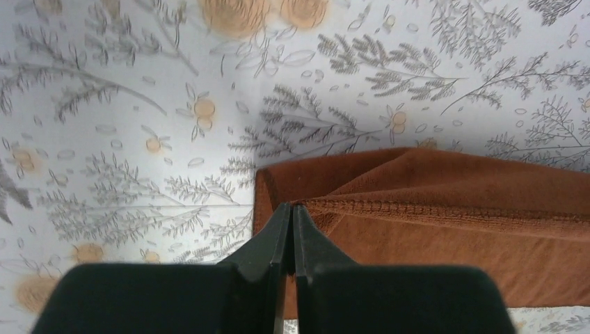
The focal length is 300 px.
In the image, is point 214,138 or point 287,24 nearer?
point 287,24

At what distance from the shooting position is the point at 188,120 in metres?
0.195

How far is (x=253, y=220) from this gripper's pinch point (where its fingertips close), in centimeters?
9.9

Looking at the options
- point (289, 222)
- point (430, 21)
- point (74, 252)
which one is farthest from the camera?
point (74, 252)

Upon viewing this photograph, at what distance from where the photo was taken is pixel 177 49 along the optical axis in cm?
17.5

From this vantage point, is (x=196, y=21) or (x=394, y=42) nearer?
(x=196, y=21)

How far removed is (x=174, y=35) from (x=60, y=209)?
146 mm

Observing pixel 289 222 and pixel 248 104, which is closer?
pixel 289 222

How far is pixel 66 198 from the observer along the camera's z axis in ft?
0.667

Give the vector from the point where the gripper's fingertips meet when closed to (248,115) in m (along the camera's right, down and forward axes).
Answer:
(-0.029, -0.056, 0.052)

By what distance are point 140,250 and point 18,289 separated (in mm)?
97

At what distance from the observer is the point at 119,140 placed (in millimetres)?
192

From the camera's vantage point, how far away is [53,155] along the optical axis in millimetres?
189

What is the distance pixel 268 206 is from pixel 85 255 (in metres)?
0.146

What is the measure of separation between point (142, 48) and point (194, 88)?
0.035 meters

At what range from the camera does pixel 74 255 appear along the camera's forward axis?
0.225m

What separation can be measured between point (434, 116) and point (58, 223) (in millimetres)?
287

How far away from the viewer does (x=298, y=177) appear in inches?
8.24

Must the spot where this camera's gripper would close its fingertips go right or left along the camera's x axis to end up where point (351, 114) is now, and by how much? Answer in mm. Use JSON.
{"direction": "right", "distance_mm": 42}

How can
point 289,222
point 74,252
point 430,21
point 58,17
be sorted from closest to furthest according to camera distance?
point 289,222 → point 58,17 → point 430,21 → point 74,252

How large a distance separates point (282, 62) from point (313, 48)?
0.022 metres

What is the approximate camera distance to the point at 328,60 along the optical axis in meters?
0.194

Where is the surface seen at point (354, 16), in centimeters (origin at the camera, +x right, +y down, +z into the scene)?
(3.6, -9.6, 18.5)

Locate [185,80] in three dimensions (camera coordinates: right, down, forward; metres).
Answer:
(-0.068, -0.055, 0.183)

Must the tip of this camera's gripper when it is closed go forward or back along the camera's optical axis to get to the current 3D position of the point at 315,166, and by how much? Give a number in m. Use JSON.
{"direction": "forward", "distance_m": 0.066}

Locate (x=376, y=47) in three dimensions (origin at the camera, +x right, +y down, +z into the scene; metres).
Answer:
(0.053, -0.080, 0.196)

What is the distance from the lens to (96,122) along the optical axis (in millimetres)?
185
